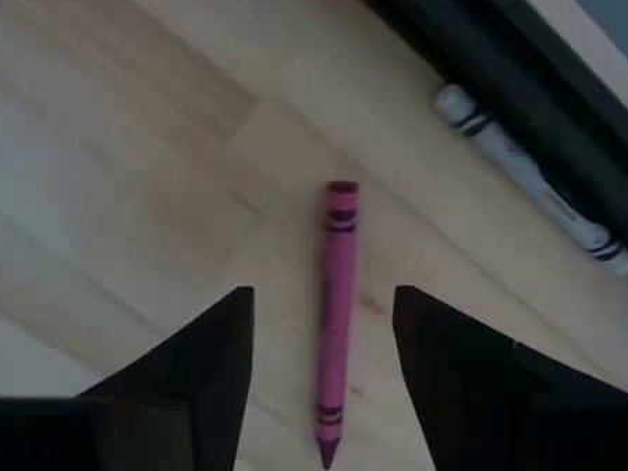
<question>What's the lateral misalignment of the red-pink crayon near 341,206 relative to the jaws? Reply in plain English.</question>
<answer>5 mm right to line up with the red-pink crayon near 341,206.</answer>
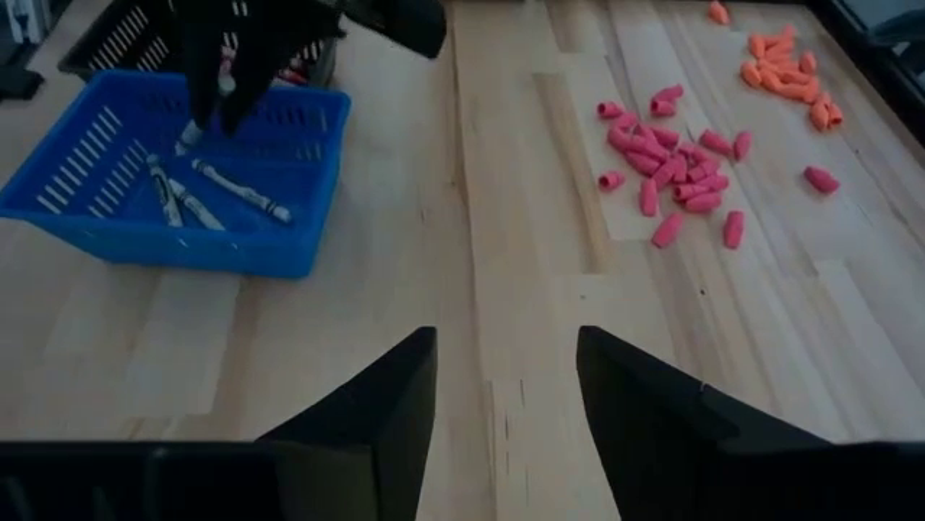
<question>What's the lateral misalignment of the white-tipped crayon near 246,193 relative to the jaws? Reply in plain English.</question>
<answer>152 mm left to line up with the white-tipped crayon near 246,193.</answer>
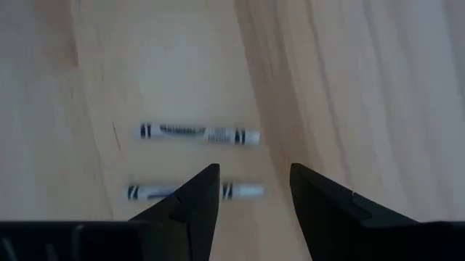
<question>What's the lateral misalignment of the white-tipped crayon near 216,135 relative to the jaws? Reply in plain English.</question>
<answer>23 mm left to line up with the white-tipped crayon near 216,135.</answer>
